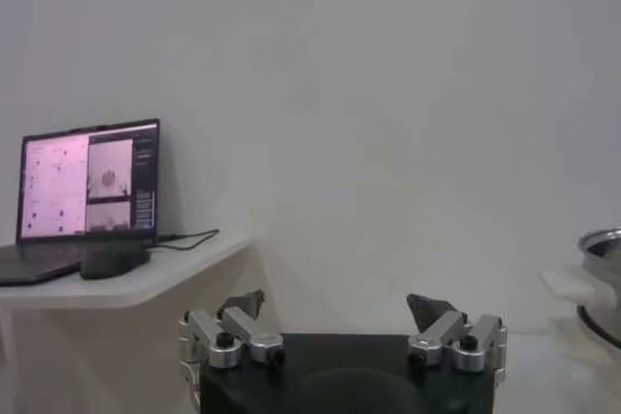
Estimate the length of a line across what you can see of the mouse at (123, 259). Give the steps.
Real size ~ 9.5 cm
Opposite edges: (81, 267), (150, 255)
Size in the image = sqrt((150 - 81)**2 + (267 - 255)**2) = 70 px
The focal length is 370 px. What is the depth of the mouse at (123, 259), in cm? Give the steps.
Depth = focal length * real size / size in the image = 370 * 9.5 / 70 = 50.2 cm
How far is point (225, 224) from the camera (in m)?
0.765
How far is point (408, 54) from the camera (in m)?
0.652
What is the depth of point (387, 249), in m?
0.690
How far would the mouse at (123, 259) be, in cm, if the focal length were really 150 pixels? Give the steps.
Depth = focal length * real size / size in the image = 150 * 9.5 / 70 = 20.4 cm
